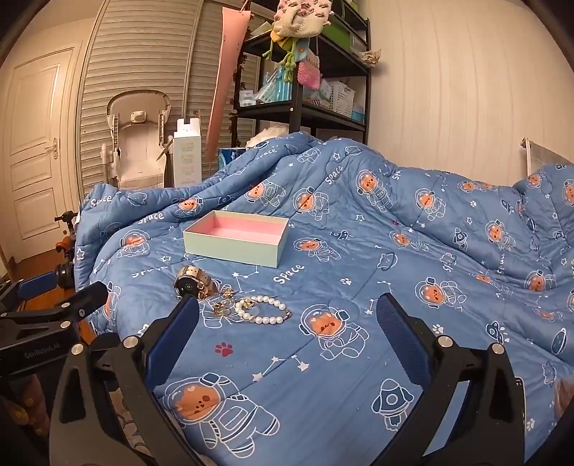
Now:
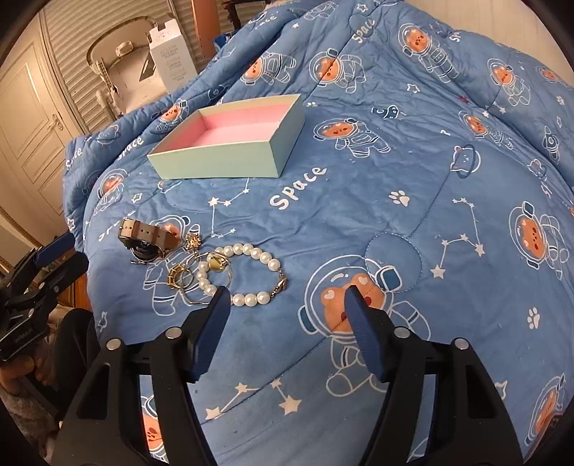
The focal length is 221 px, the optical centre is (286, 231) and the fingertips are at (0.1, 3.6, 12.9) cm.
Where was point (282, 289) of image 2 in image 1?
[289, 317]
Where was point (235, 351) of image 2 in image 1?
[268, 343]
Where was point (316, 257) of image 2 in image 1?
[304, 304]
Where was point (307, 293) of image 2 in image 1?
[302, 318]
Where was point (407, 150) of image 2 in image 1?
[351, 258]
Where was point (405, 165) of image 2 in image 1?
[349, 266]
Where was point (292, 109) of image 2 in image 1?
[285, 228]
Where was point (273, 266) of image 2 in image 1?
[282, 307]
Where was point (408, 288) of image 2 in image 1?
[353, 319]
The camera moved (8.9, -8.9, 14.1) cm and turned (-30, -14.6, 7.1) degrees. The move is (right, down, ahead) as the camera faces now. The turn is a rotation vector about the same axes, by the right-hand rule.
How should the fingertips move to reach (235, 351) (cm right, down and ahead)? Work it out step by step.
Same point in image 1: (268, 343)
Lens distortion: significant, but it mostly cancels in the depth
With the camera's turn undone = (268, 343) rotated by (30, 14.6, -7.1) degrees = (331, 217)
Shift in y = 217 - 351 = -134 px
Pixels from centre = 217 - 231 = -14 px
Depth = (focal length × move down - pixels from centre × move ahead) / shift = (221 × (-8.9) - (-14) × 14.1) / (-134) = (-1966.9 - (-197.4)) / (-134) = -1769.5 / (-134) = 13.2 cm
Right of the camera ≈ -3.5 cm
Down from the camera ≈ 8.2 cm
Offset = (right, down, depth) - fingertips = (-3.5, 8.2, 13.2) - (0.1, 3.6, 12.9) = (-3.6, 4.6, 0.3) cm
Is that point where the fingertips would close? no
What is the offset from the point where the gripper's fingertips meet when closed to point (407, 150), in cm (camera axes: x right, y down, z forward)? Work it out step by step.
Same point in image 1: (351, 258)
Lens distortion: too large to triangulate
Depth by eye ≈ 23.5 cm
Right of the camera ≈ 15.2 cm
Down from the camera ≈ -10.2 cm
Offset = (right, down, depth) - fingertips = (15.2, -10.2, 23.5) - (0.1, 3.6, 12.9) = (15.1, -13.8, 10.6) cm
Is that point where the fingertips would close? no
